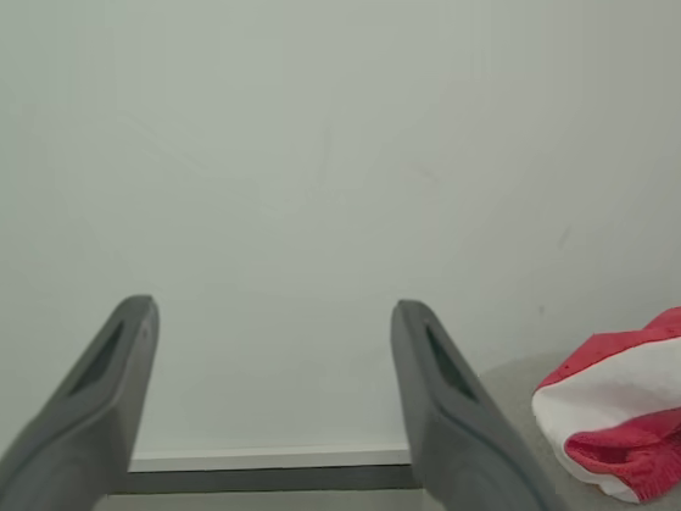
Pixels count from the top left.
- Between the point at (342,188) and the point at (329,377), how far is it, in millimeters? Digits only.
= 247
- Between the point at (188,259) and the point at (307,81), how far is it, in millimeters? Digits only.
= 249
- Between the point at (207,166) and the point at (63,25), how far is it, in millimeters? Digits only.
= 212
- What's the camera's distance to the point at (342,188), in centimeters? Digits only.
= 68.1
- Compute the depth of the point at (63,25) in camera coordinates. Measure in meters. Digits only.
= 0.616
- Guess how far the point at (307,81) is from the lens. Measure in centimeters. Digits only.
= 64.3
